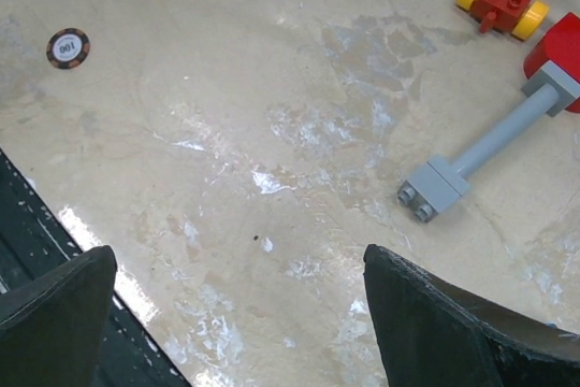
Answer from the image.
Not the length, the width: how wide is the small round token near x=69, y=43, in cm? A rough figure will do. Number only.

4

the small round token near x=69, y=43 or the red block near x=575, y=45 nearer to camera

red block

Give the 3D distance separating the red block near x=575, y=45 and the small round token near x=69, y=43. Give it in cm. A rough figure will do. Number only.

40

